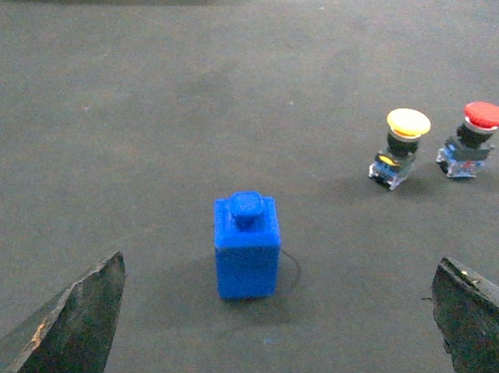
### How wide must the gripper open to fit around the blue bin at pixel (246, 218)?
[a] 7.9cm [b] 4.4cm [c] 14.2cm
b

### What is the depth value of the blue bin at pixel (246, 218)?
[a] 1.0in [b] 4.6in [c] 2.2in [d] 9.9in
d

